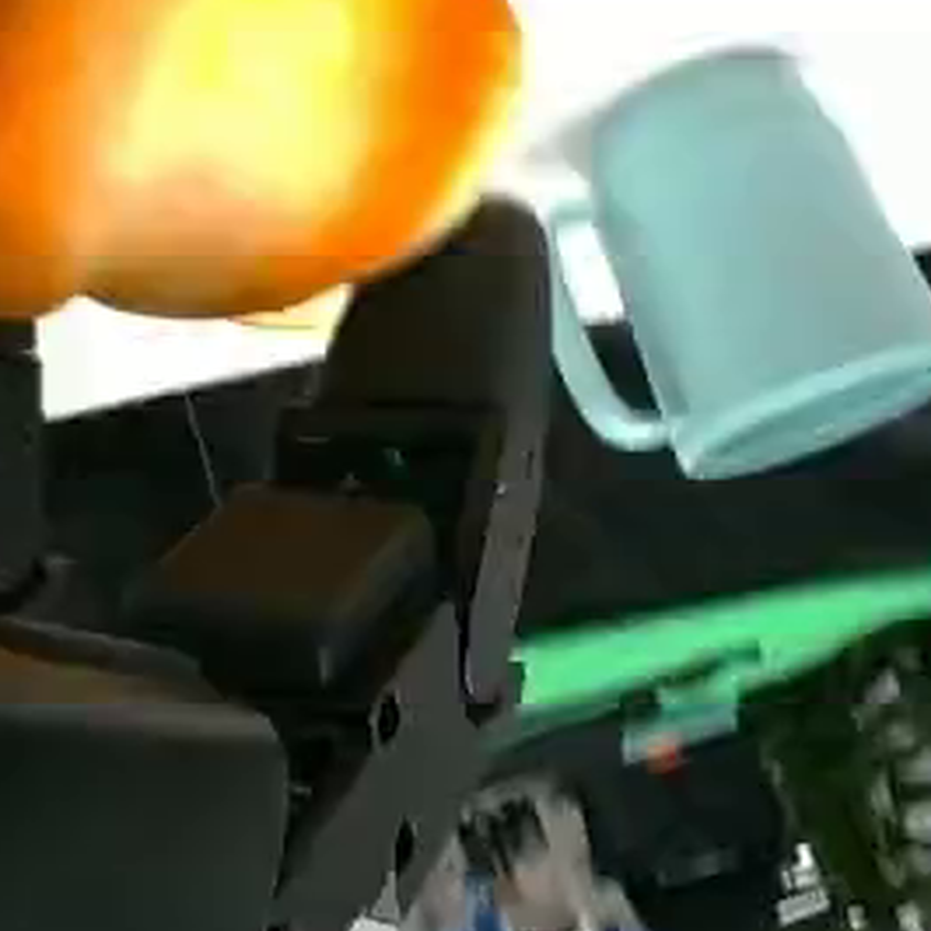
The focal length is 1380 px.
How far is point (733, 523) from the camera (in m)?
0.85
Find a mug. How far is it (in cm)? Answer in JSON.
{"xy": [789, 330], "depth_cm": 34.1}
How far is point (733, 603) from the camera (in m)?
0.84
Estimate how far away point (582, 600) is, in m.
0.80
